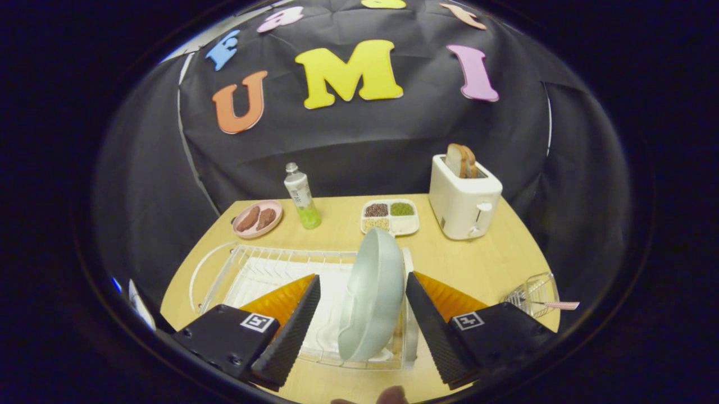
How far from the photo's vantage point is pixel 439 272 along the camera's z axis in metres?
0.360

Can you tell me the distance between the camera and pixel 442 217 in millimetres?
459

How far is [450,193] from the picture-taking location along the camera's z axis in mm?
392

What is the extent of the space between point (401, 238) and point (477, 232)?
0.206 meters

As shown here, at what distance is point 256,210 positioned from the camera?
0.603m

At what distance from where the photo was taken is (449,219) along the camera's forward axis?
407mm

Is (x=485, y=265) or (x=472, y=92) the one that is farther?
(x=472, y=92)

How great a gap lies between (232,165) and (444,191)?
85.2 centimetres

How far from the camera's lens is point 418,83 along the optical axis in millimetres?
442

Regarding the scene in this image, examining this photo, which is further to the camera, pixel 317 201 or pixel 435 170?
pixel 317 201

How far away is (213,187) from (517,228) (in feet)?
4.495

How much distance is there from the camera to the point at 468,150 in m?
0.378

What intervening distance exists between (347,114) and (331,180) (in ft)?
1.003

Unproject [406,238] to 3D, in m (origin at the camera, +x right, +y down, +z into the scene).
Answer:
(0.113, 0.099, 0.475)

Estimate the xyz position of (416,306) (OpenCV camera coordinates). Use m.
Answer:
(0.037, 0.083, 0.107)

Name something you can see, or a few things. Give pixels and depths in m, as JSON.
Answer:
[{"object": "pink dish", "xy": [257, 219], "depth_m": 0.572}, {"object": "table", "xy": [478, 264], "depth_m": 0.361}, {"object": "rack", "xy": [264, 269], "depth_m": 0.379}, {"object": "white divided tray", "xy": [390, 216], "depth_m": 0.545}, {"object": "bottle", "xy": [302, 196], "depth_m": 0.467}, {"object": "white toaster", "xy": [464, 199], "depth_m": 0.350}]

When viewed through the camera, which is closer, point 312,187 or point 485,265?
point 485,265

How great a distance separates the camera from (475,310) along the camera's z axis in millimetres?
72
